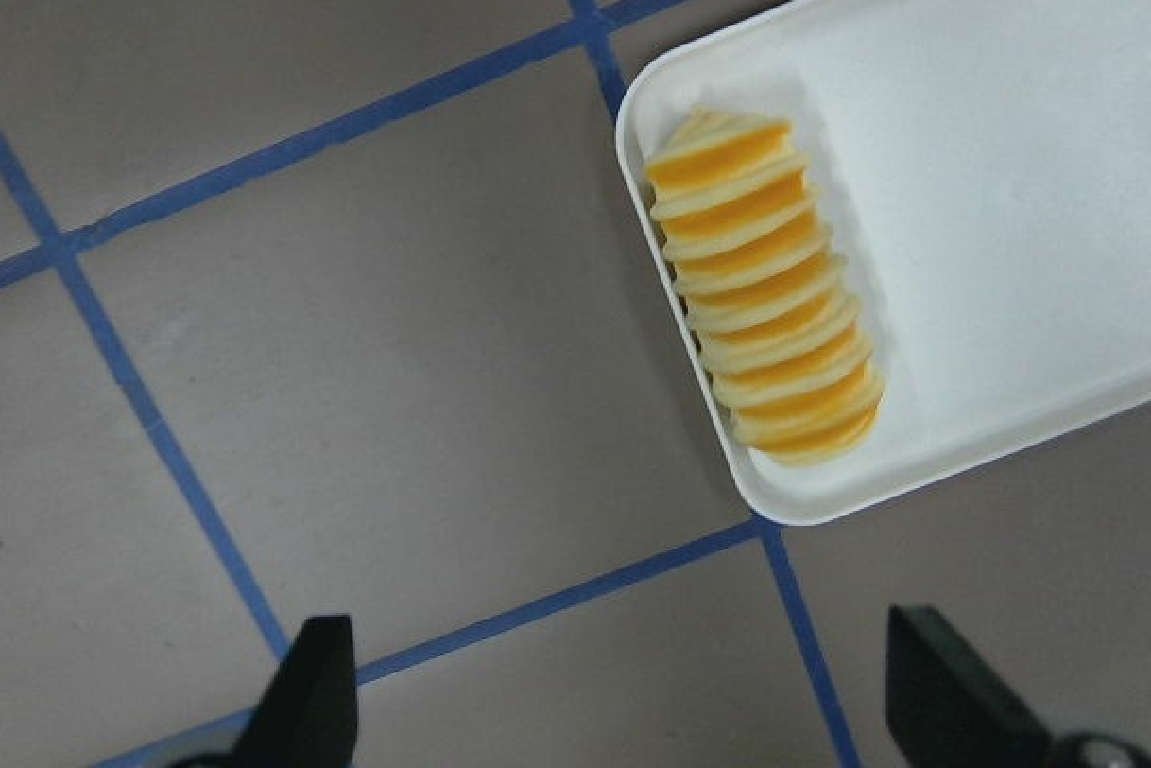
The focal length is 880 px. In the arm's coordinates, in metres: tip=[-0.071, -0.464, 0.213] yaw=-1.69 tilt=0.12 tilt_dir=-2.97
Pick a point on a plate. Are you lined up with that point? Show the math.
Plate: pixel (959, 86)
Going straight down, the gripper lands at: (560, 332)
Gap right in the picture ≈ 0.165 m
Gap up in the picture ≈ 0.099 m
Picture right, in the arm's axes = (cos(yaw), sin(yaw)) = (cos(-1.69), sin(-1.69)) = (-0.119, -0.993)
Picture up, in the arm's axes = (-sin(yaw), cos(yaw)) = (0.993, -0.119)
Move = gap right · picture right + gap up · picture up = 0.165 · (-0.119, -0.993) + 0.099 · (0.993, -0.119) = (0.079, -0.176) m
Target = tip + move = (-0.071, -0.464) + (0.079, -0.176) = (0.008, -0.640) m
Length of the move = √(0.079² + (-0.176)²) = 0.193 m
Lined up (within 0.02 m)? 0.193 ≥ 0.02, so no
